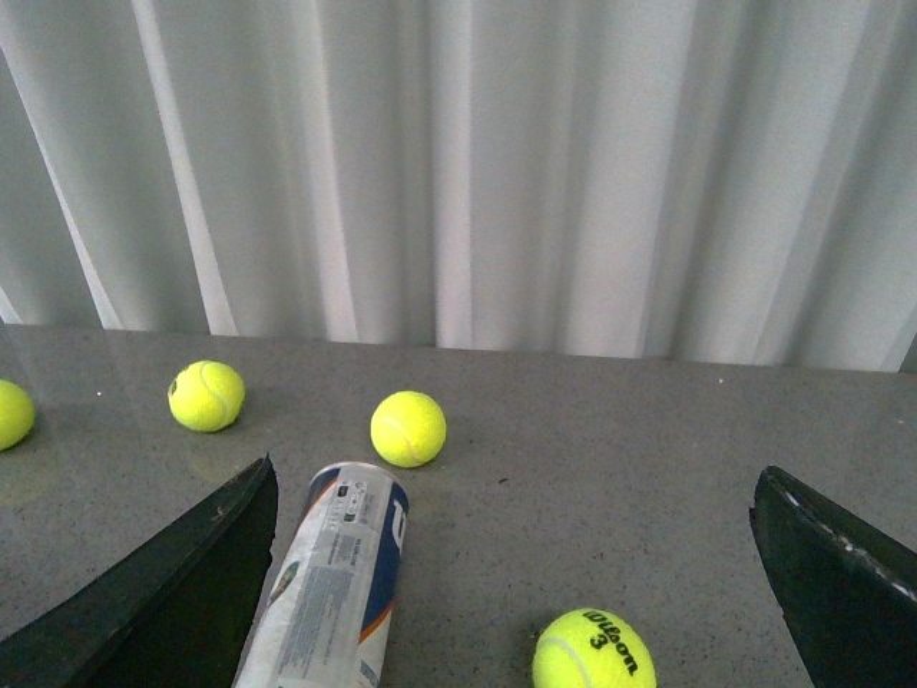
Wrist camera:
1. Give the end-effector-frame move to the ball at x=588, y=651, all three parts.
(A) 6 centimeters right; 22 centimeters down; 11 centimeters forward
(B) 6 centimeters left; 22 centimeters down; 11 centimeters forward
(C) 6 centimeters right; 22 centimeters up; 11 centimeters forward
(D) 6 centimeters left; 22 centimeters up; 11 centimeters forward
A
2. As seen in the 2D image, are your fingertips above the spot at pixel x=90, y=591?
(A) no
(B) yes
B
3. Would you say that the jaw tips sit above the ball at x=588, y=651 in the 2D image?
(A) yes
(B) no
A
